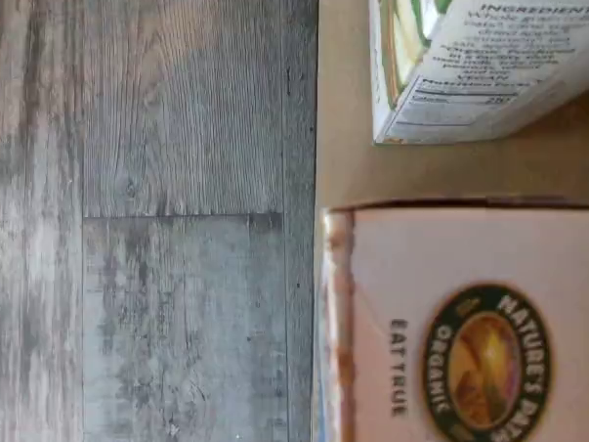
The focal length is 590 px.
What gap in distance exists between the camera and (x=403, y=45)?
0.575ft

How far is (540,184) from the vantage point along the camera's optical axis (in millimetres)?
290

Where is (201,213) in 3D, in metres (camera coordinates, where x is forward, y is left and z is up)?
(0.387, 0.061, 0.005)

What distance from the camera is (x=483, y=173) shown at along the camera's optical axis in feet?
0.957

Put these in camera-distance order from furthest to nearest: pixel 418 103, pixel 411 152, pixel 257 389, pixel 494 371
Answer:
pixel 257 389 > pixel 411 152 > pixel 418 103 > pixel 494 371

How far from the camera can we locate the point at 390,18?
197mm

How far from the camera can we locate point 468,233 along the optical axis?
9.7cm

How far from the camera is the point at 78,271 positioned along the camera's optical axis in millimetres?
391

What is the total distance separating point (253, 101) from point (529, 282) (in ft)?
1.017

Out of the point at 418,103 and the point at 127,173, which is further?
the point at 127,173

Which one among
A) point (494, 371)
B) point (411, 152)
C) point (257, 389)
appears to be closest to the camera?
point (494, 371)

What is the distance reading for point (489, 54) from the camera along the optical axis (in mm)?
150

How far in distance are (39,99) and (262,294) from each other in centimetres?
19.8

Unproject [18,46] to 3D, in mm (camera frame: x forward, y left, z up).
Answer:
(405, 186, 117)

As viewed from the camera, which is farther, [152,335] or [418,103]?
[152,335]

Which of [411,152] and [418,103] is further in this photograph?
[411,152]

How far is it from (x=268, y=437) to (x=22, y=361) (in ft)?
0.555

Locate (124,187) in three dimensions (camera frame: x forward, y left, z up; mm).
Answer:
(392, 112, 22)

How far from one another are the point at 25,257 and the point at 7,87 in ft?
0.377

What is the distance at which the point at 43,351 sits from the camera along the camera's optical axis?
15.42 inches

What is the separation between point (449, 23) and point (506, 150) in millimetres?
174

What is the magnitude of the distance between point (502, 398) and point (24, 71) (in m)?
0.395

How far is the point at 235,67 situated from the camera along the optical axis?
390mm
